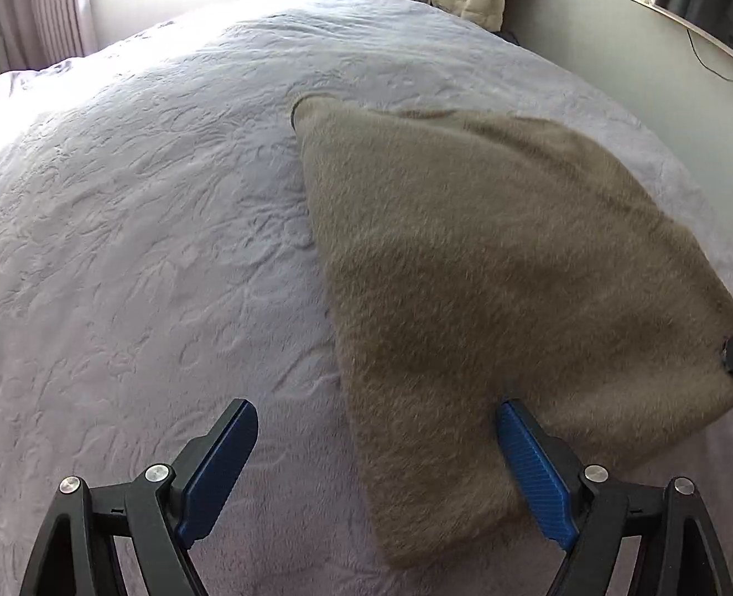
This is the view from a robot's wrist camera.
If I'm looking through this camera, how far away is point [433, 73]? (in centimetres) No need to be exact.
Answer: 34 centimetres
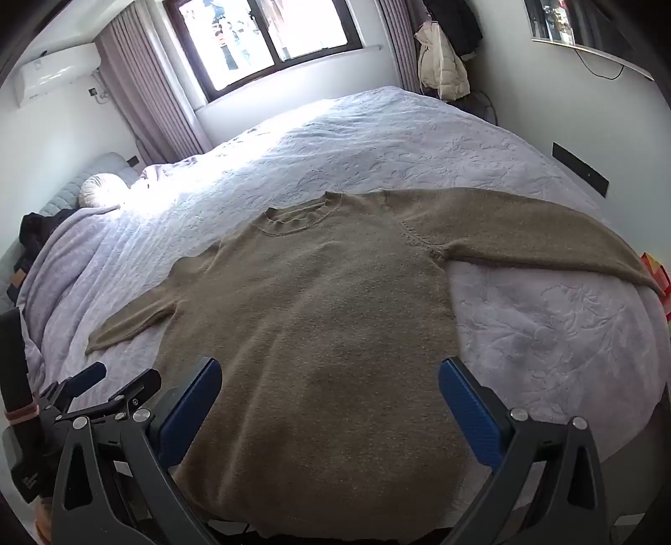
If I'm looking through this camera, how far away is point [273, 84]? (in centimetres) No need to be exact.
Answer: 142 centimetres
